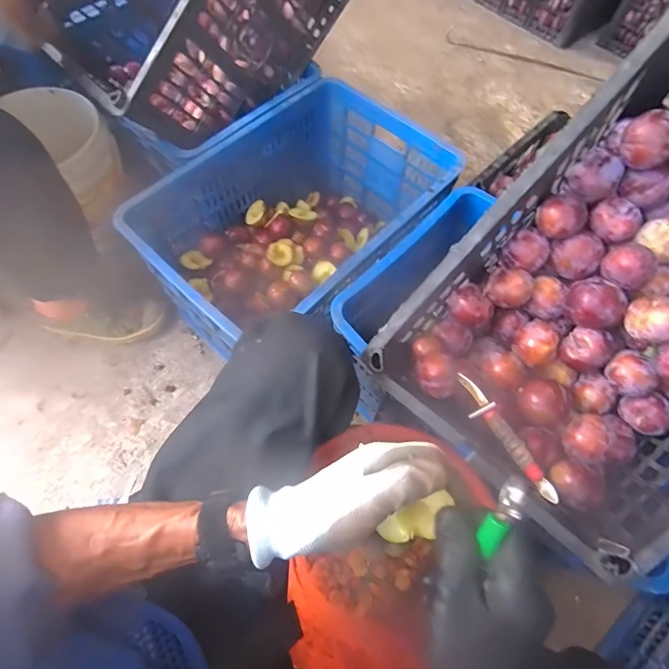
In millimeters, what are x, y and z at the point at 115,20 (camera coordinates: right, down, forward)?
(-520, -745, 946)

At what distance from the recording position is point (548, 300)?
0.549 meters

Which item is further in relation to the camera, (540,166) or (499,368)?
(499,368)

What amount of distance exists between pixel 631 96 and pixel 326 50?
1354 mm

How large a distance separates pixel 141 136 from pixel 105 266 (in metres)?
0.286

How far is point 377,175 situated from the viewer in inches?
36.78

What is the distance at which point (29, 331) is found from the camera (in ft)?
2.970

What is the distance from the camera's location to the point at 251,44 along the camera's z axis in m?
0.765

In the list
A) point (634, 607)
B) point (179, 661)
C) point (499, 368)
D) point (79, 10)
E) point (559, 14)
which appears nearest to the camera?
point (179, 661)

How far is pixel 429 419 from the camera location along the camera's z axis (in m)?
0.488

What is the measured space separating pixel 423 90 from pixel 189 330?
1.139 meters

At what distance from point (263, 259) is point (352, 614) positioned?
65.5 centimetres

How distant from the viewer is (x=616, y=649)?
0.681 m

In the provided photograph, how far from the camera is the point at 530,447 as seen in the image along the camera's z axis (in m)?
0.532

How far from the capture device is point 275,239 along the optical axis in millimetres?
845

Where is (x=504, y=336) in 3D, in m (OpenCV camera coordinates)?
(0.249, 0.003, 0.586)

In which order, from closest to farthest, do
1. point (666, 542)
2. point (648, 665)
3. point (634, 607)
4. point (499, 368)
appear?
point (666, 542)
point (499, 368)
point (648, 665)
point (634, 607)

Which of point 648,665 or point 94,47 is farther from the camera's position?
point 94,47

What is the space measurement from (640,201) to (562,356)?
0.720 feet

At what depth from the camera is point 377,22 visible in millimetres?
1586

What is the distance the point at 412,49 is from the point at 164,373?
148.6cm

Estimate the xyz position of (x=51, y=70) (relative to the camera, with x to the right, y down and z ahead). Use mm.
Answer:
(-692, -646, 976)

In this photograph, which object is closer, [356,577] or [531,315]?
[531,315]
